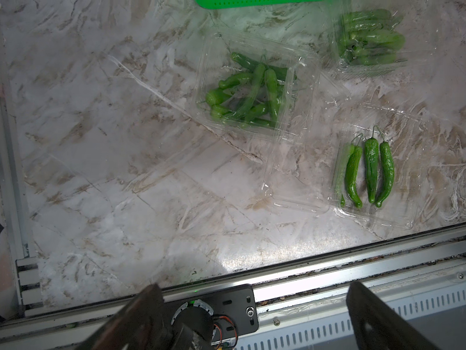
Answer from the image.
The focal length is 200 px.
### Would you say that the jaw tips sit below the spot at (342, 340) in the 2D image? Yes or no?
No.

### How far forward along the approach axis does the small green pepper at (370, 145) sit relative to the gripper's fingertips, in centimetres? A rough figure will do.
Around 26 centimetres forward.

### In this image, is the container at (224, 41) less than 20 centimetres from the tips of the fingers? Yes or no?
No

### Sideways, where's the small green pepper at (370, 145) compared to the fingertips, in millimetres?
Best guess: 197 millimetres to the right.

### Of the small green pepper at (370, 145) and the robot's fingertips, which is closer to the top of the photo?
The small green pepper at (370, 145) is nearer the top of the photo than the robot's fingertips.

